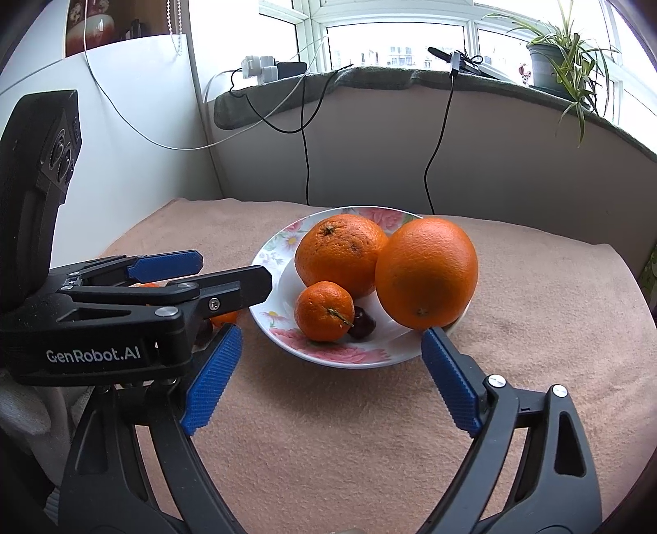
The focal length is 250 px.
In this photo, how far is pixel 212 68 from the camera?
0.439m

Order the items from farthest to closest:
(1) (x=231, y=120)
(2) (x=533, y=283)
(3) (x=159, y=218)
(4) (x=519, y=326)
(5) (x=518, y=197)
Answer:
1. (1) (x=231, y=120)
2. (3) (x=159, y=218)
3. (5) (x=518, y=197)
4. (2) (x=533, y=283)
5. (4) (x=519, y=326)

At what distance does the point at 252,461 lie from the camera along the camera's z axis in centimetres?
10.7

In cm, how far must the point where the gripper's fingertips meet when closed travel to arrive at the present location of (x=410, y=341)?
5.2

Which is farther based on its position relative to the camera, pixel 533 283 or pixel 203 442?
pixel 533 283

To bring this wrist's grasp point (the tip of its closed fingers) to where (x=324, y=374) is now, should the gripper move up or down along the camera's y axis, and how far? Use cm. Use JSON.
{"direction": "down", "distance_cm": 4.0}

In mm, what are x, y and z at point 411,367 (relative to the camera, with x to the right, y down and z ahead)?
(54, 72, 152)

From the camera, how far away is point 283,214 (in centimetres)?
33.8

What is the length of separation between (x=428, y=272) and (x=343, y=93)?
1.225 ft

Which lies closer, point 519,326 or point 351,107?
point 519,326

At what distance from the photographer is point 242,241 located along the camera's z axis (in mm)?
295

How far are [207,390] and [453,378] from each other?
86 millimetres

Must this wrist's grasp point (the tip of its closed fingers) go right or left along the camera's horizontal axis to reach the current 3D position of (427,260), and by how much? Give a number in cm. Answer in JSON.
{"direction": "right", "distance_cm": 4.8}

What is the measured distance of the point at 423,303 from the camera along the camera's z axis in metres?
0.121

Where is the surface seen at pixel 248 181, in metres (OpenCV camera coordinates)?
(-0.188, -0.178, 0.543)

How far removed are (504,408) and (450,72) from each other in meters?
0.417

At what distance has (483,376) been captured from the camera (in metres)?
0.069

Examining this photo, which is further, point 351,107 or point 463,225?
point 351,107

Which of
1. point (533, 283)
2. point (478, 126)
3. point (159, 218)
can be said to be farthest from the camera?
point (159, 218)

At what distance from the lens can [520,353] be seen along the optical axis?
0.140 metres

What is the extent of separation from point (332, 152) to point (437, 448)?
448 mm

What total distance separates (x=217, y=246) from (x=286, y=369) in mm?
196

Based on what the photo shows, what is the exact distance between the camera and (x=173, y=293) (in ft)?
0.245

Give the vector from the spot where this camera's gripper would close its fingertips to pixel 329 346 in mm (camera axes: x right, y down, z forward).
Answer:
(-2, 18, 22)

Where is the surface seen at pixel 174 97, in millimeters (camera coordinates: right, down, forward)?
(-338, -351, 386)

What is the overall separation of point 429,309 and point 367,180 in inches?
14.25

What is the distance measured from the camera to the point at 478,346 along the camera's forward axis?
15.3 centimetres
